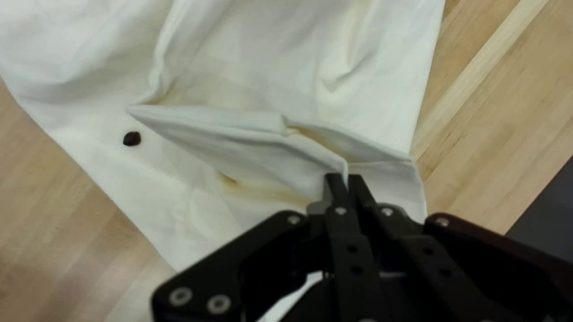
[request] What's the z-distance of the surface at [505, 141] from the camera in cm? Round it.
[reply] 37 cm
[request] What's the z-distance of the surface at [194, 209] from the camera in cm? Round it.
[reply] 28 cm
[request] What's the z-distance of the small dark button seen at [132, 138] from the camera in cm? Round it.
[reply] 27 cm
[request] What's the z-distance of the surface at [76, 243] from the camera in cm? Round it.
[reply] 28 cm
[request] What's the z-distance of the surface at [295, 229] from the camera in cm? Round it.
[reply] 11 cm
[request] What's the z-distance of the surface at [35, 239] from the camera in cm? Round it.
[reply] 27 cm
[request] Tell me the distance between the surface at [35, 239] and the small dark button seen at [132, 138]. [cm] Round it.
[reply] 12 cm
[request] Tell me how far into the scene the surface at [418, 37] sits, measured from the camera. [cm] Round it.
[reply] 28 cm
